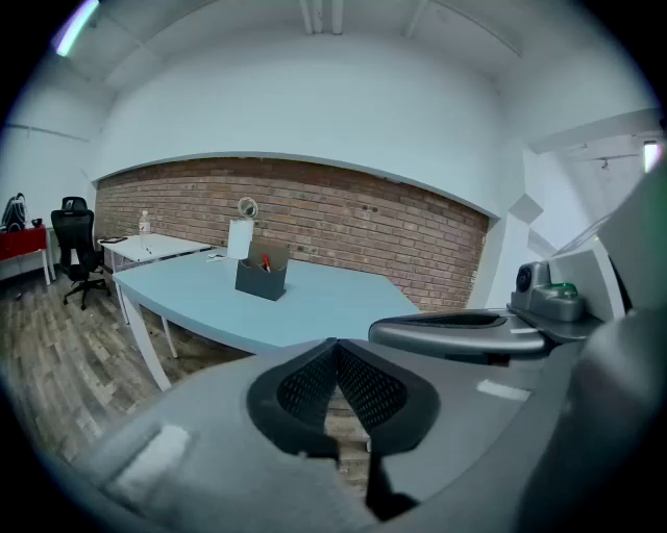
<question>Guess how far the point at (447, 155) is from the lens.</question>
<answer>approx. 78.7 cm</answer>
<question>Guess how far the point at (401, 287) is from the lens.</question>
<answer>approx. 109.4 cm</answer>
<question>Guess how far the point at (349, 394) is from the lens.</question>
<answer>approx. 8.8 cm</answer>
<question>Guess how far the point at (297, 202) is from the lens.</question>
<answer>approx. 98.1 cm</answer>
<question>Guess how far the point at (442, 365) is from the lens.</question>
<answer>approx. 6.2 cm</answer>
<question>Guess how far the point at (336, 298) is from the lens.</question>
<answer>approx. 57.7 cm</answer>
